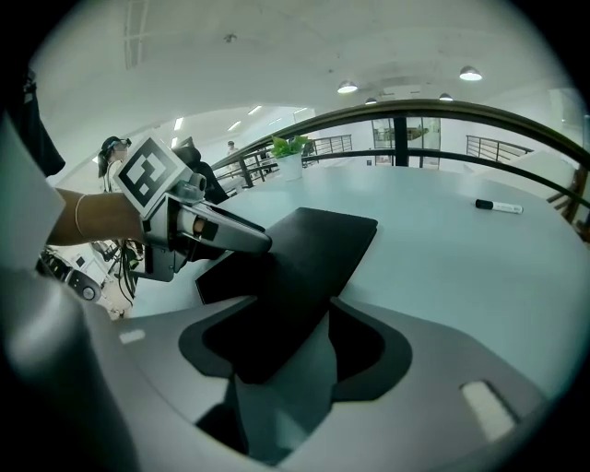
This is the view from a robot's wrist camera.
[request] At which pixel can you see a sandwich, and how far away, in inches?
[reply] I'd need a view that shows the sandwich, and this one doesn't.
[request] Is there a notebook in this image?
[reply] yes
[request] What's the distance to the surface at x=289, y=101 from the camera position? (in inches) Tell me briefly.
[reply] It's about 120.5 in away.
[request] How much farther off is the surface at x=254, y=135 than the surface at x=327, y=288? (in inches) Tell me briefly.
[reply] It's 193.4 in deeper.
